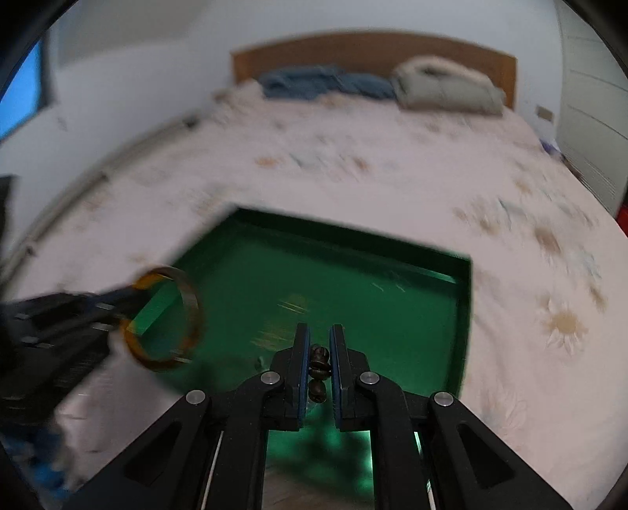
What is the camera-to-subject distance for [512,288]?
0.19m

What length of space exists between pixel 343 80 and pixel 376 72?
0.34 m

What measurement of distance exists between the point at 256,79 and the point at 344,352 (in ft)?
5.82

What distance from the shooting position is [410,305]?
8.11 inches

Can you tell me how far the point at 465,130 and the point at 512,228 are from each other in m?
0.66

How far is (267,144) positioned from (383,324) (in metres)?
0.60

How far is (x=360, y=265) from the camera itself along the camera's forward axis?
0.807 ft

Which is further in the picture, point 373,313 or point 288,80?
point 288,80

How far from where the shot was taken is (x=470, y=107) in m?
0.72

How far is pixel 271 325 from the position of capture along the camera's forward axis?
0.20 metres

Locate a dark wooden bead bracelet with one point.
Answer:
[319,363]

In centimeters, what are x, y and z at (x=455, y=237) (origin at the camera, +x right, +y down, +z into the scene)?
(16.5, -3.6, 25.9)

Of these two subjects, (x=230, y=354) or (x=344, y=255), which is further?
(x=344, y=255)

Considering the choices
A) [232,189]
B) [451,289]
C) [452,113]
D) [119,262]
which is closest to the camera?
[451,289]

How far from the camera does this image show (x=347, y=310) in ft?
0.69

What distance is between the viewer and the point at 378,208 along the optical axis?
314 mm

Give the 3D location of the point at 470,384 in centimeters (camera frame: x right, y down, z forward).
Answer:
(11.5, 9.0, 14.3)

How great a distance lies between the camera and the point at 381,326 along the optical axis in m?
0.19
